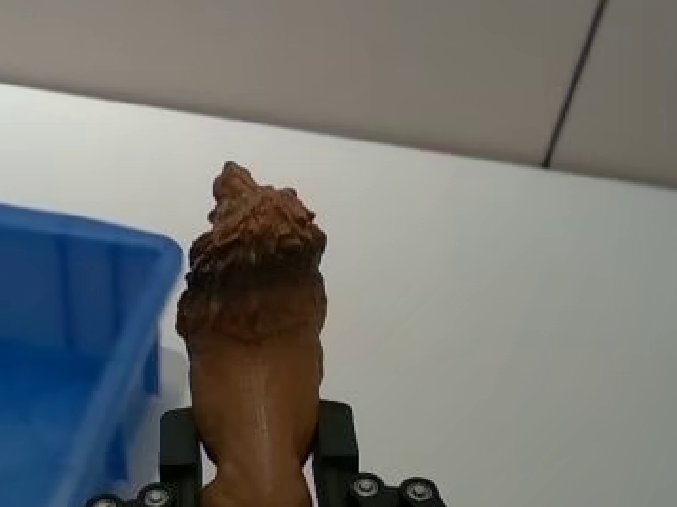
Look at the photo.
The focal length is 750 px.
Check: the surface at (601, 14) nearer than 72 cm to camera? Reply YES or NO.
YES
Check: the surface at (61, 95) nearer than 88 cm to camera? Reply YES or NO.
YES
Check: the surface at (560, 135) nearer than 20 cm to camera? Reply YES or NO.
NO
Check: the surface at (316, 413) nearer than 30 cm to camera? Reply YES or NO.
YES
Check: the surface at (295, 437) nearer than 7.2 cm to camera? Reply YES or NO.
NO
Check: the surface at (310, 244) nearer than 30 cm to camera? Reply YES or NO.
YES
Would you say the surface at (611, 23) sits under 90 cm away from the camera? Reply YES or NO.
YES
